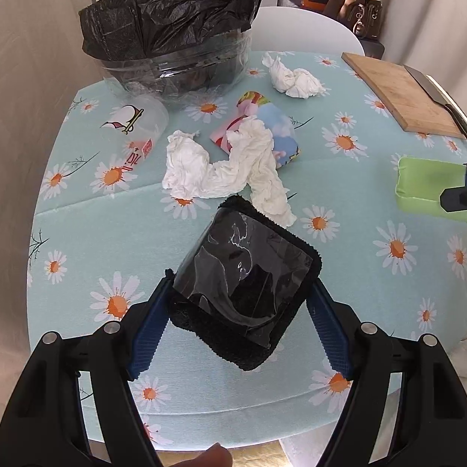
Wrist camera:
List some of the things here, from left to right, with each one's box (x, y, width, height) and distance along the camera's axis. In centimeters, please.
- clear plastic cup: [102, 95, 67, 75], 21.8 cm
- crumpled white tissue: [162, 115, 134, 112], 23.5 cm
- colorful plastic wrapper: [210, 91, 90, 77], 23.4 cm
- crumpled white tissue: [262, 53, 64, 46], 27.8 cm
- wooden cutting board: [342, 53, 123, 86], 31.6 cm

